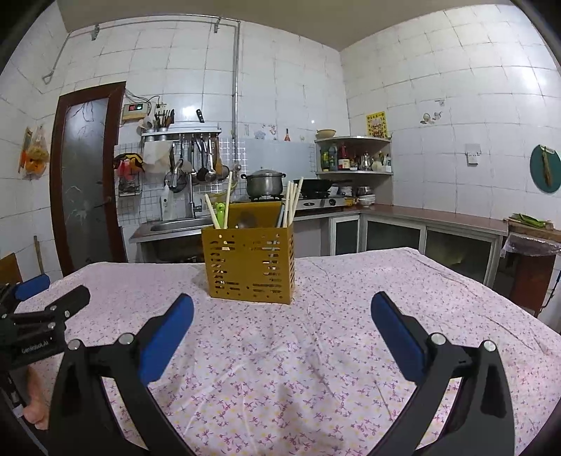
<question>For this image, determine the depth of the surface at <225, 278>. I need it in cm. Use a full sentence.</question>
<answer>From the viewpoint of this photo, the surface at <225, 278> is 36 centimetres away.</answer>
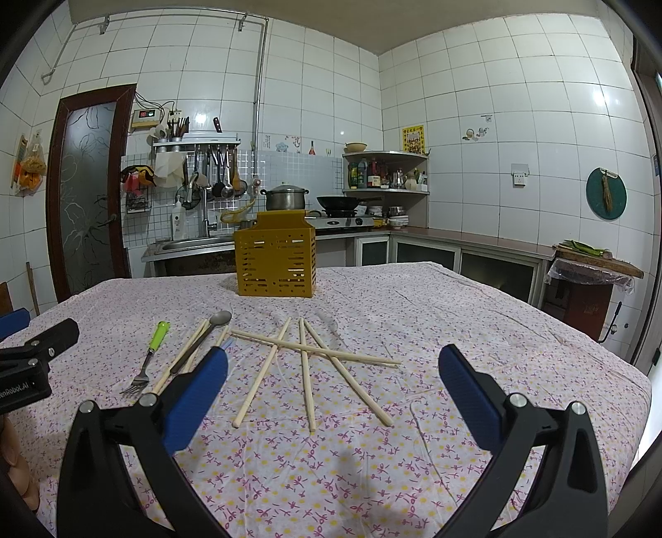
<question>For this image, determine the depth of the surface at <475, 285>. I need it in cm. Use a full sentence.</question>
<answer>From the viewpoint of this photo, the surface at <475, 285> is 49 centimetres away.</answer>
